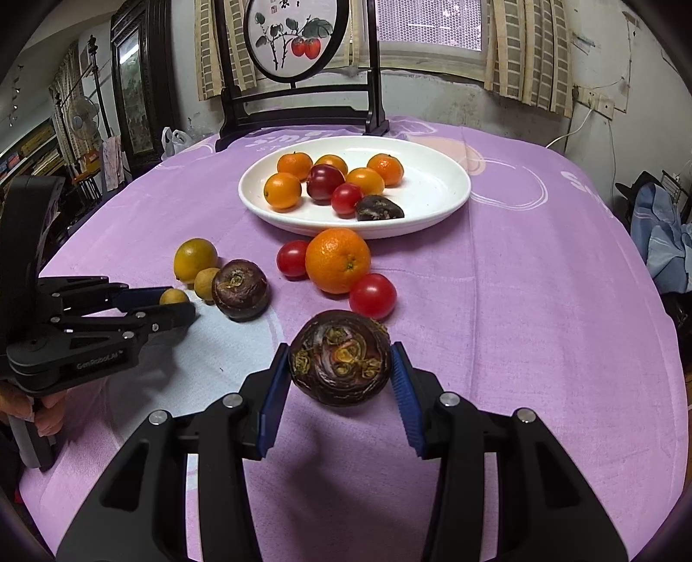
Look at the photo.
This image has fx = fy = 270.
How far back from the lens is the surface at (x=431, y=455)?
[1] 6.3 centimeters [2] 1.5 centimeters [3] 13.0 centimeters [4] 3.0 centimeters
1

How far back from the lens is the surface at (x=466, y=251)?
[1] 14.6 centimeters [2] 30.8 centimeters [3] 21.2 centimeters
3

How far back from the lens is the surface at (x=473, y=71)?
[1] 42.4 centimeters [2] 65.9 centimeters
2

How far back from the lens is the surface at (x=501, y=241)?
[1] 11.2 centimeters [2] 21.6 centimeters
2

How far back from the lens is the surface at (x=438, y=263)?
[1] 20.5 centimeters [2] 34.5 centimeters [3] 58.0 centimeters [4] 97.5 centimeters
1

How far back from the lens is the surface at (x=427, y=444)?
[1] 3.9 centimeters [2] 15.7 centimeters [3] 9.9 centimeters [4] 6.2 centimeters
4

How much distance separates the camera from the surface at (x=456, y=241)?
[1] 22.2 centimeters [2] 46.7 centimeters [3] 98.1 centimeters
1

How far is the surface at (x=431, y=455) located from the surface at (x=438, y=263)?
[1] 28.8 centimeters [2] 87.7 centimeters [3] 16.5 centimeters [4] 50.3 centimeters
3

